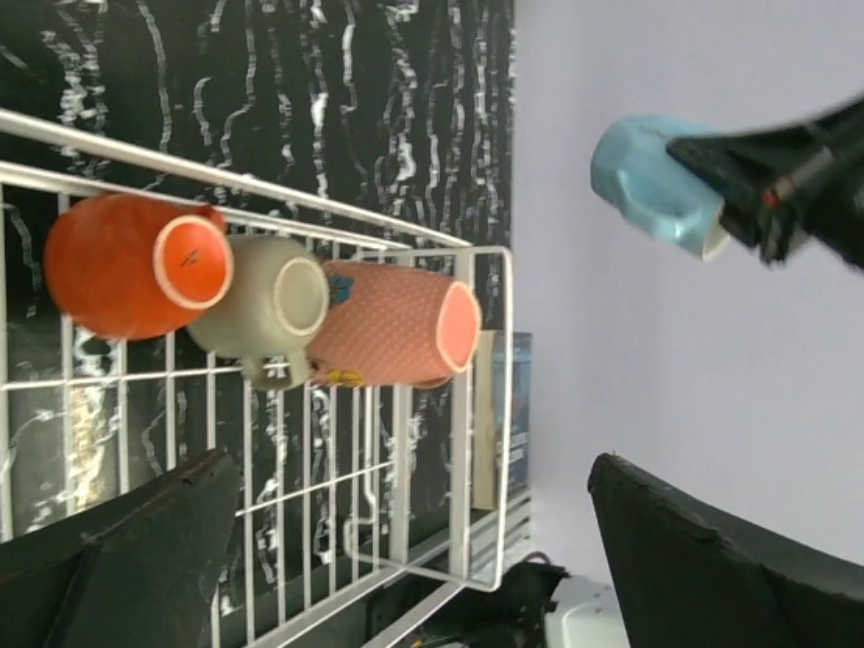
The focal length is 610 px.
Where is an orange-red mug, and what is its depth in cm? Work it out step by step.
Location: (136, 264)
Edges: (43, 261), (232, 274)
Size in the image = √((232 − 43)² + (274 − 261)²) = 189 px
True size ≈ 7.4 cm
Distance from the camera = focal length × true size / size in the image = 610 × 7.4 / 189 = 23.9 cm
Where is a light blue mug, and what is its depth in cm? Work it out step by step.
Location: (657, 194)
Edges: (598, 146), (722, 201)
Size in the image = √((722 − 598)² + (201 − 146)²) = 136 px
True size ≈ 9.8 cm
Distance from the camera = focal length × true size / size in the image = 610 × 9.8 / 136 = 44.0 cm
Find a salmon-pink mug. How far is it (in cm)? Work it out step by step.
Location: (403, 327)
Edges: (390, 384), (399, 266)
Size in the image = √((399 − 390)² + (384 − 266)²) = 118 px
True size ≈ 6.9 cm
Distance from the camera = focal length × true size / size in the image = 610 × 6.9 / 118 = 35.7 cm
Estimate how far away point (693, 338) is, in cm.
75.8
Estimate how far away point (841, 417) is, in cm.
68.3
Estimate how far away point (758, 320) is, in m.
0.720
